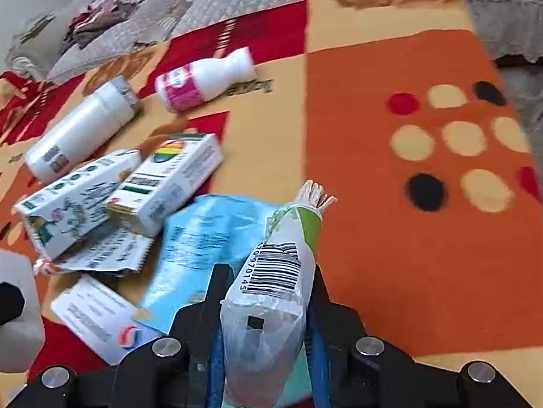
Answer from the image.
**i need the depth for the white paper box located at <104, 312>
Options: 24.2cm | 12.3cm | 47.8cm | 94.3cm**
24.2cm

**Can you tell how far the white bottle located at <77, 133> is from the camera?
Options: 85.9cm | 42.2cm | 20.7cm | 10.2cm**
42.2cm

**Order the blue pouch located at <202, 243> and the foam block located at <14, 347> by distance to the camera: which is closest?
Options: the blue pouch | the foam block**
the foam block

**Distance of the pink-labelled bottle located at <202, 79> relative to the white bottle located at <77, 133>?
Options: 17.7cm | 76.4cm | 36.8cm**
17.7cm

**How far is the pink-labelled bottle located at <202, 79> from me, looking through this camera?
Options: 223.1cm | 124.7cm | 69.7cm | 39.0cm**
39.0cm

